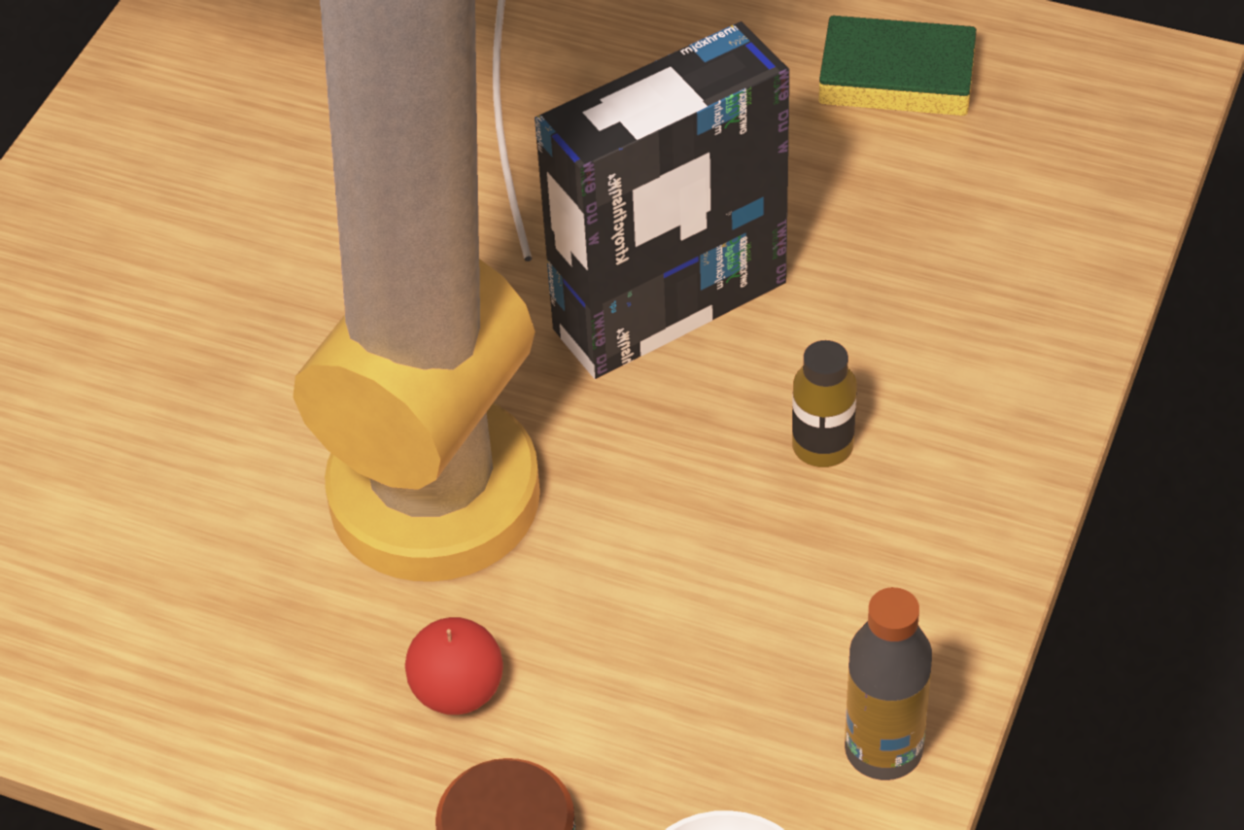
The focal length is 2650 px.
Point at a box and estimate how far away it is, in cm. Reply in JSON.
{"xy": [666, 197], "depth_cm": 178.3}
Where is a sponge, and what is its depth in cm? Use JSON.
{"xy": [897, 65], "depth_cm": 203.0}
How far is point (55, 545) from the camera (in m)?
1.80
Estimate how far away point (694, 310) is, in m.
1.89
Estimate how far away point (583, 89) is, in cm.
206.5
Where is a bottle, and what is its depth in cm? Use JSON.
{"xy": [824, 405], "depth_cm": 176.9}
